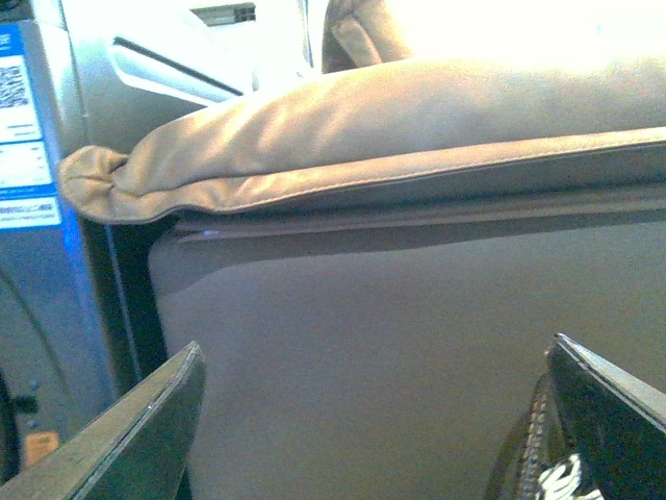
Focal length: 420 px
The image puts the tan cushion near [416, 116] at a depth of 259 mm.
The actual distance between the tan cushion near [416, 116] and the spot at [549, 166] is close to 85 mm.
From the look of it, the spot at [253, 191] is 261 mm from the camera.
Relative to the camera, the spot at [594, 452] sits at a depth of 84 mm.
